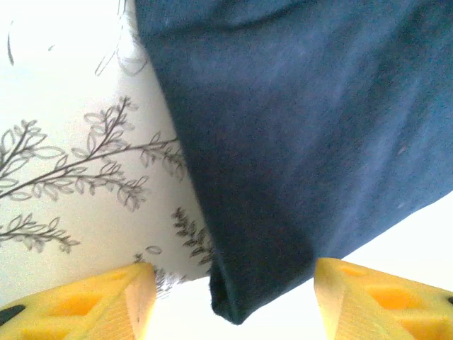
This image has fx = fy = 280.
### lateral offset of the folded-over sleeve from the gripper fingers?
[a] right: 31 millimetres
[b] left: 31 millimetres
a

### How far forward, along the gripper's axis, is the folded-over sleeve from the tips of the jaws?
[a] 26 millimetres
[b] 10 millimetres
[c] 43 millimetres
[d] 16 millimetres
c

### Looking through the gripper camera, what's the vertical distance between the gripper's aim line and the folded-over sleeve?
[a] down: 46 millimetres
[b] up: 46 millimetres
b

